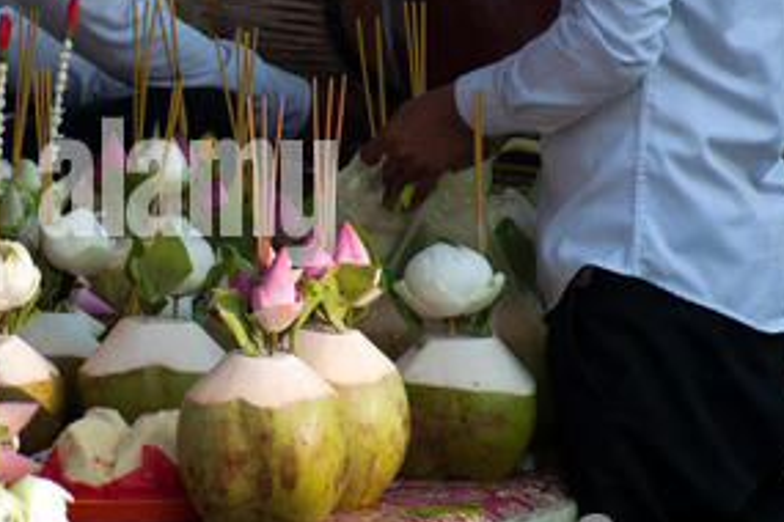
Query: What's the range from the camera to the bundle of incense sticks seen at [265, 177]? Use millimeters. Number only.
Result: 2461
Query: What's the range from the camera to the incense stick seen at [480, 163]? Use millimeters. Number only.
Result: 2473
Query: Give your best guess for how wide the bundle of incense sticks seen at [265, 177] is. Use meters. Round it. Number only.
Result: 0.02
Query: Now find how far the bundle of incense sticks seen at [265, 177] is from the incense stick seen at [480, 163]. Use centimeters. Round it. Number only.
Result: 20
